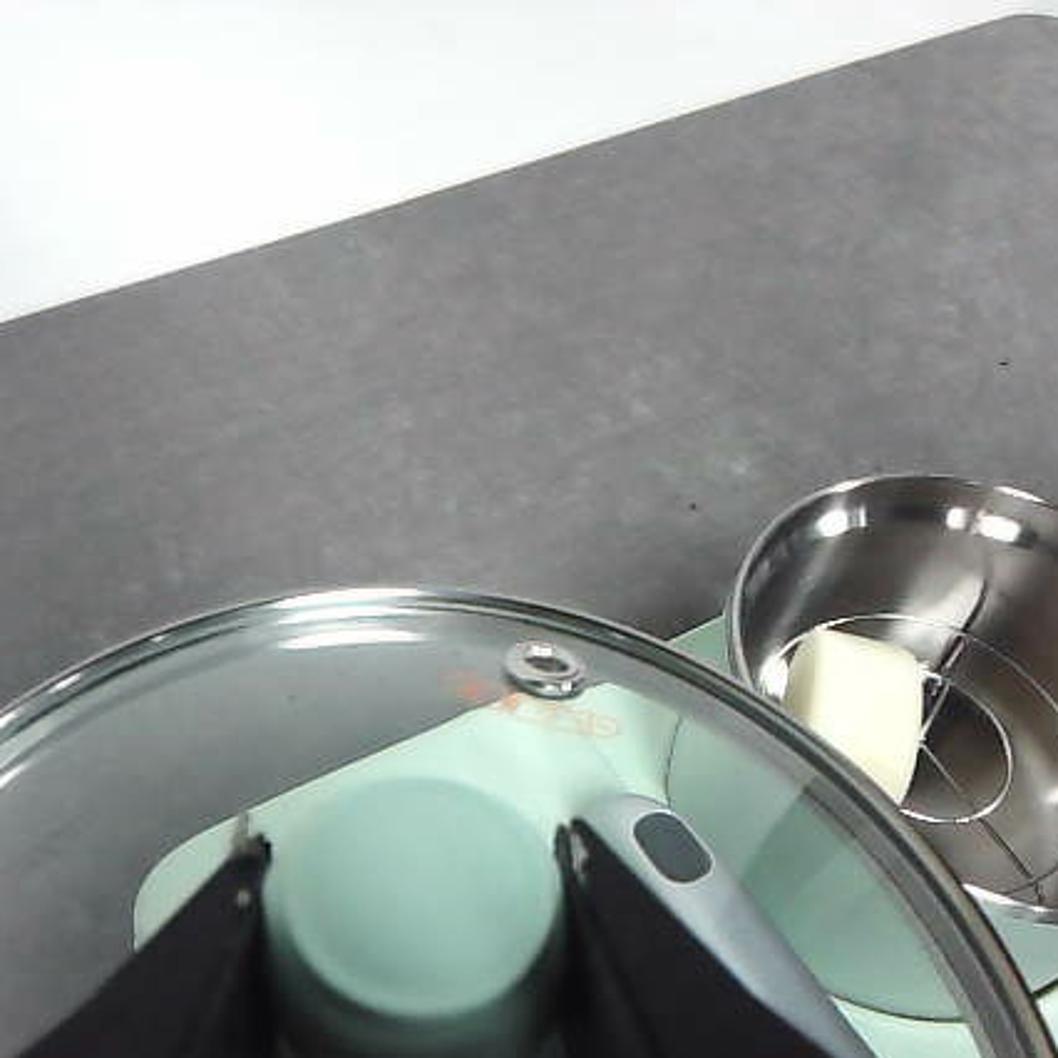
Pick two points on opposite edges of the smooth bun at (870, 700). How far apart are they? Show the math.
True size: about 4.8 cm
Opposite edges: (797, 640), (920, 741)
Size in pixels = sqrt((920 - 797)^2 + (741 - 640)^2) = 159 px
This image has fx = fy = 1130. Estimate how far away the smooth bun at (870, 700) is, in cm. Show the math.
Distance = focal length * true size / size in pixels = 1130 * 4.8 / 159 = 34.1 cm
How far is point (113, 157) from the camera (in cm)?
58.5
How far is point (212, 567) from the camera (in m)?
0.530
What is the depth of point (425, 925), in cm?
9.0
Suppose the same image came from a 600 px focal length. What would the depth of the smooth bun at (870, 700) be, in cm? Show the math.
Distance = focal length * true size / size in pixels = 600 * 4.8 / 159 = 18.1 cm
